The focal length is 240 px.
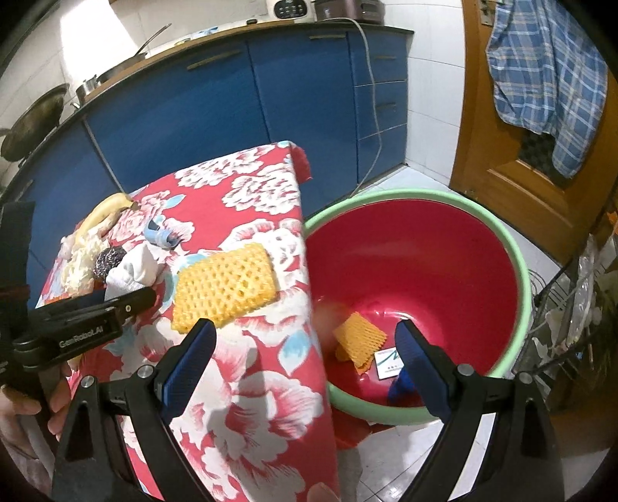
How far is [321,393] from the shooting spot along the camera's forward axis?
0.416ft

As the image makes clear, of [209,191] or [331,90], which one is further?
[331,90]

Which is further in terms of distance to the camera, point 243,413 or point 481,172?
point 481,172

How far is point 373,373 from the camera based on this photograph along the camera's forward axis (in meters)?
0.350

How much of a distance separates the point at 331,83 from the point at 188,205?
0.694 m

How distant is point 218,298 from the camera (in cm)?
16.3

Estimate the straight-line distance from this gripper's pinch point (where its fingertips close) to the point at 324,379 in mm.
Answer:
43

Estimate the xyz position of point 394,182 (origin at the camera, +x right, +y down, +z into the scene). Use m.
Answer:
(0.446, -0.376, 1.120)

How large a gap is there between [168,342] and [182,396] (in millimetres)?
113

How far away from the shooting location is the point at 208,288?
0.168 meters

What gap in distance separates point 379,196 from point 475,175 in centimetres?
95.8

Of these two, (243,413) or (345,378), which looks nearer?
(243,413)

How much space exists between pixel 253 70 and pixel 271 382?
718mm

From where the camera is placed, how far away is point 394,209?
274mm

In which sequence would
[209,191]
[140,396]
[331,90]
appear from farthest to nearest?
[331,90]
[209,191]
[140,396]

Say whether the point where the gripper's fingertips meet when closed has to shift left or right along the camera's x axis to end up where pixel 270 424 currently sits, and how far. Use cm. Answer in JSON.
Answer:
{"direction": "left", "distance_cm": 2.4}

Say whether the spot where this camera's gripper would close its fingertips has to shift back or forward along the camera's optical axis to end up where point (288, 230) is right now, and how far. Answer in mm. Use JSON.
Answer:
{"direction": "forward", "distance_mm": 88}

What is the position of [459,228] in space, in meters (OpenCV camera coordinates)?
(0.176, -0.031, 0.235)

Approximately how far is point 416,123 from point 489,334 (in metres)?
1.161

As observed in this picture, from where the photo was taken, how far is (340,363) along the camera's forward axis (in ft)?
1.194

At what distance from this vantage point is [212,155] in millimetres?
601

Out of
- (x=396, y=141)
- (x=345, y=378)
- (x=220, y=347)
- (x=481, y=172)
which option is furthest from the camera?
(x=396, y=141)

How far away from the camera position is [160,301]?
0.188 m

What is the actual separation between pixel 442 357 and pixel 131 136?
0.693 meters

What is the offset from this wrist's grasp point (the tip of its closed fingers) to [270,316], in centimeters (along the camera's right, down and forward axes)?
(-2.8, 0.7, 3.6)

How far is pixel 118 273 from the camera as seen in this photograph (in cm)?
15.9

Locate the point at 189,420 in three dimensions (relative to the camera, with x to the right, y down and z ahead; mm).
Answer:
(-80, 113, 118)
